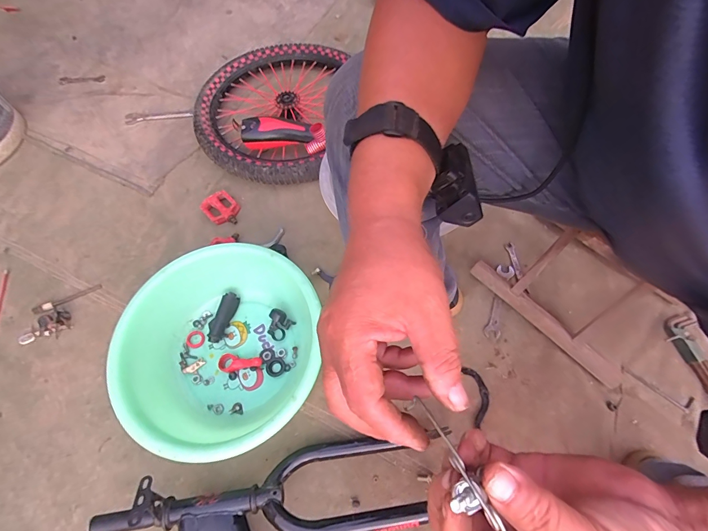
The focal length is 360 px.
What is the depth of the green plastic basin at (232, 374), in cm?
65.6
